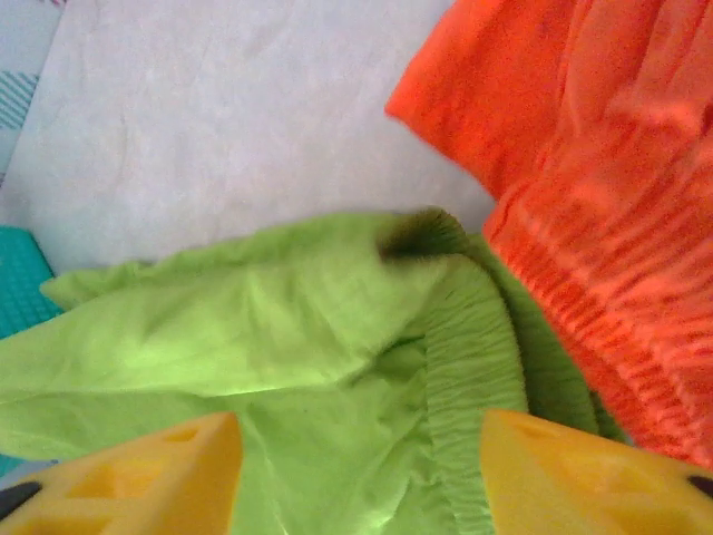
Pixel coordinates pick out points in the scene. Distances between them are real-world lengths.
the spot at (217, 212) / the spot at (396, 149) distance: 15 centimeters
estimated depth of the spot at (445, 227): 20 centimeters
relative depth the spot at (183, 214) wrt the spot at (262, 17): 9 centimeters
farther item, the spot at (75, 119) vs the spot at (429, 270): the spot at (75, 119)
